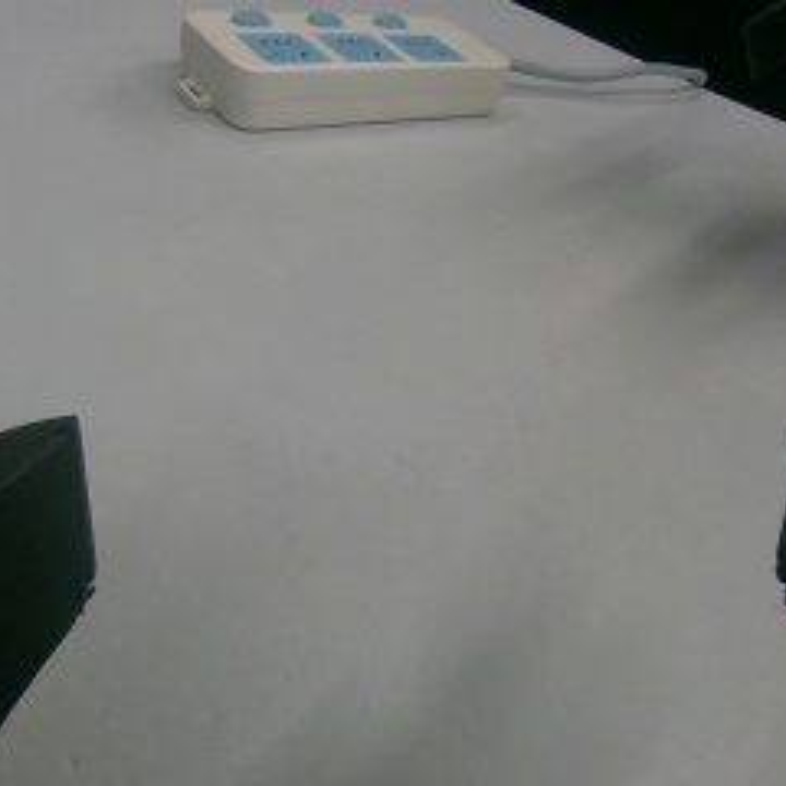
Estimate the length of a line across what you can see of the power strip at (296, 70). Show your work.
True size ≈ 17.0 cm
Opposite edges: (181, 70), (509, 70)
Apparent size = 509 − 181 = 328 px
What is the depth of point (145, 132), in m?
0.301
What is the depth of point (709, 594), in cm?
19.2
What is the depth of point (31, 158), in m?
0.269
